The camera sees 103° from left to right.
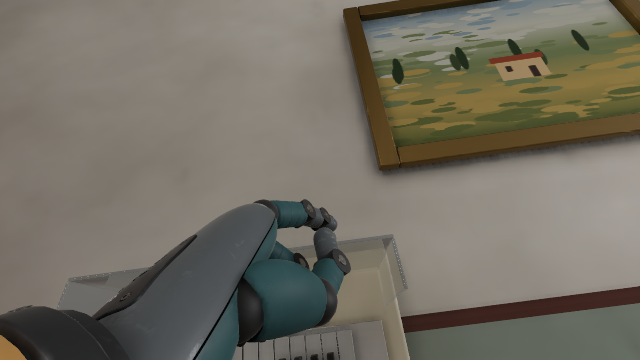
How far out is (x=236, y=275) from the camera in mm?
90

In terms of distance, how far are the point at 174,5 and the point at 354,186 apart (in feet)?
2.315

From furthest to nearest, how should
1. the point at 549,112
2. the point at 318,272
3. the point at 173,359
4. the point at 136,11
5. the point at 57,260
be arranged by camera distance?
the point at 136,11, the point at 549,112, the point at 57,260, the point at 318,272, the point at 173,359

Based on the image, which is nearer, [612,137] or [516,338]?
[516,338]

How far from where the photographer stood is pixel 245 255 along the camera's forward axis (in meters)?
0.098

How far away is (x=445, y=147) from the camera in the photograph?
447mm

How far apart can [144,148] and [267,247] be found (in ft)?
1.749

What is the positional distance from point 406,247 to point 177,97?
0.559 m

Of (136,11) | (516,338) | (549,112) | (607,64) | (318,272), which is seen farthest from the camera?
(136,11)

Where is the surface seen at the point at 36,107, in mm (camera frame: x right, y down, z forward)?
(-646, -165, 587)

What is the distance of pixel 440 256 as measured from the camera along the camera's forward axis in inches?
15.76

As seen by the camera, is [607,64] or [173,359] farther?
[607,64]

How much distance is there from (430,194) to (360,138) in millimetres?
161

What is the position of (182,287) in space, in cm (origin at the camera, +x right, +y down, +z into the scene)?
(-4.0, 3.2, 7.6)

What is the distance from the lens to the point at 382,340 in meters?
0.292

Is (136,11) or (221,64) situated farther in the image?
(136,11)

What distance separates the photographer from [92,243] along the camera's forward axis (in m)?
0.451

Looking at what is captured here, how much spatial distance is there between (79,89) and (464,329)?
35.48 inches

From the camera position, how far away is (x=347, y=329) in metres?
0.298

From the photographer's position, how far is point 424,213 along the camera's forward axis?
0.428 m

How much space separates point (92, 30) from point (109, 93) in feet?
0.821

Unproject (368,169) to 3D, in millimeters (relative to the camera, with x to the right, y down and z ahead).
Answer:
(88, -19, 467)

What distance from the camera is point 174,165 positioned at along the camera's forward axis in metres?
0.500
